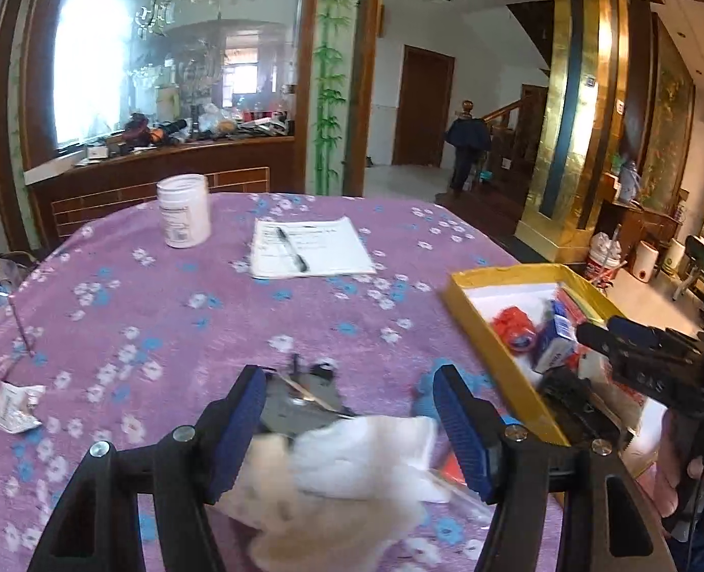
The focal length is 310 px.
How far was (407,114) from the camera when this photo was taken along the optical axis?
173.11 inches

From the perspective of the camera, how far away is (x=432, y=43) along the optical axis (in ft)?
12.319

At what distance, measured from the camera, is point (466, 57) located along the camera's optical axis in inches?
156.04

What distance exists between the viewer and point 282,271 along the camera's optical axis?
42.5cm

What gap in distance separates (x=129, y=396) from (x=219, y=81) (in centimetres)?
123.6

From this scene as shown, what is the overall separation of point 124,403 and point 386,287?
0.343m

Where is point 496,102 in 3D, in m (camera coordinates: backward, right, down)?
(-4.443, 2.560, -3.239)

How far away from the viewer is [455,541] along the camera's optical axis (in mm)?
154

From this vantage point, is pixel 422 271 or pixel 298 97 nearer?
pixel 422 271

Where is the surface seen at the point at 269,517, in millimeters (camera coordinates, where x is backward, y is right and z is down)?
(-119, -40, 113)

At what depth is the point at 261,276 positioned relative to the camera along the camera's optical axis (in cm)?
40.8

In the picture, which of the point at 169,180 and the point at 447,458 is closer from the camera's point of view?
the point at 447,458

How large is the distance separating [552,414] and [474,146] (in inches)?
121.63

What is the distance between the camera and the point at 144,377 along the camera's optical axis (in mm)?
246

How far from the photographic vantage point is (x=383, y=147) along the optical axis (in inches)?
180.89

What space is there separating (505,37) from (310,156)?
5.231m

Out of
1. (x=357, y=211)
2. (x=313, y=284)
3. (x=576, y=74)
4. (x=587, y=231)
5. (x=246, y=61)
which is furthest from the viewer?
(x=587, y=231)

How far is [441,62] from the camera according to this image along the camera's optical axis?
13.106 feet

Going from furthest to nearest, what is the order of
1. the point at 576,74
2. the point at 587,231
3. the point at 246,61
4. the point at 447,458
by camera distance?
the point at 587,231 > the point at 576,74 > the point at 246,61 > the point at 447,458

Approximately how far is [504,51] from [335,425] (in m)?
6.156

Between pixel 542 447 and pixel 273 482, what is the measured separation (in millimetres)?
123

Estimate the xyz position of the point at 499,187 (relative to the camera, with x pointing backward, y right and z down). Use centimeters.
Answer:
(-304.9, 160.7, -107.4)

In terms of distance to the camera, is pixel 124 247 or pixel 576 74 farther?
pixel 576 74
